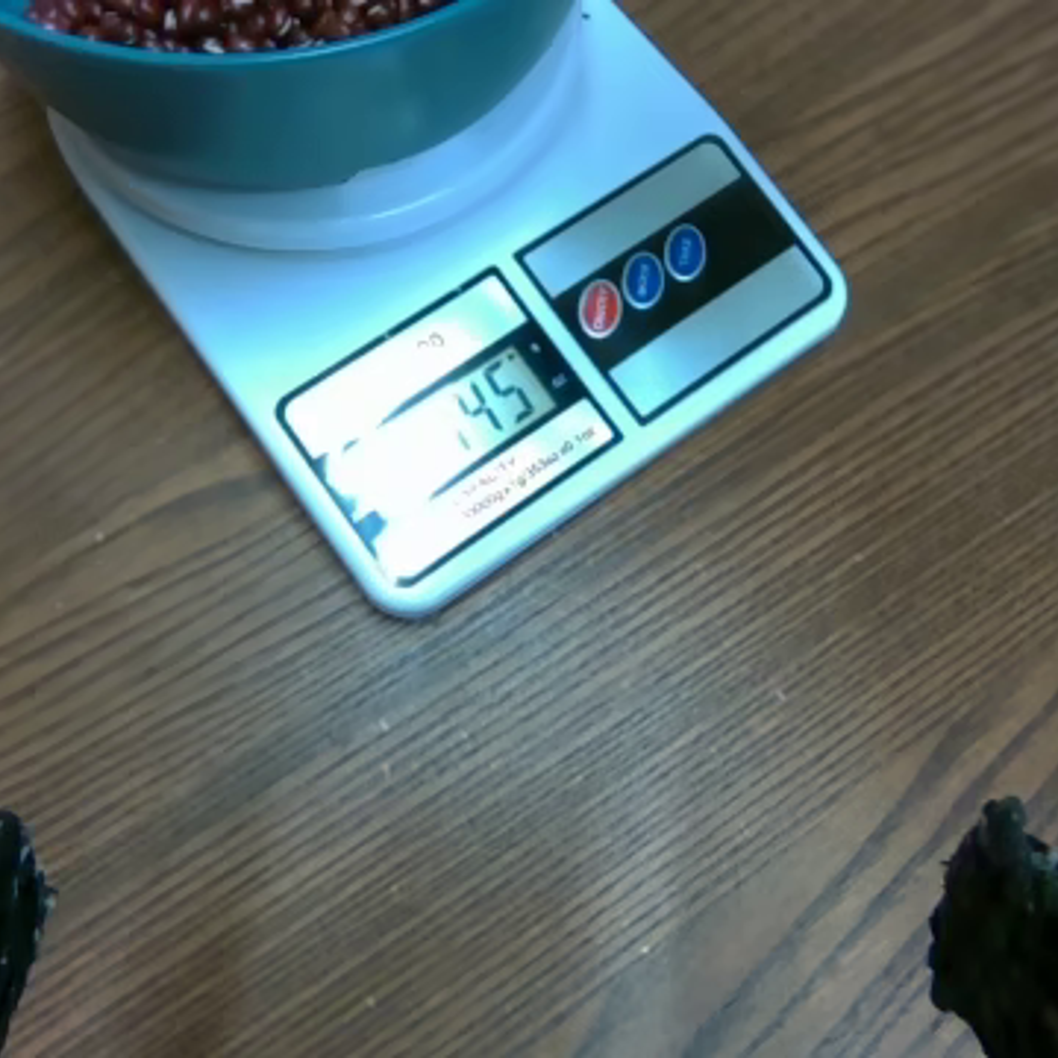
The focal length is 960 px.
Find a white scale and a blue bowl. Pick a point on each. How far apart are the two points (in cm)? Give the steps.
White scale: pixel (477, 321), depth ≈ 24.3 cm
Blue bowl: pixel (265, 119), depth ≈ 18.3 cm
Gap across the image ≈ 4.7 cm
Depth gap = 24.3 − 18.3 = 6.0 cm
Straight-line distance = √(gap across the image² + depth gap²) = √(4.7² + 6.0²) = 7.6 cm
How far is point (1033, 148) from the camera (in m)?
0.289
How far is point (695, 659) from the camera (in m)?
0.240
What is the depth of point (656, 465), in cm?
25.4
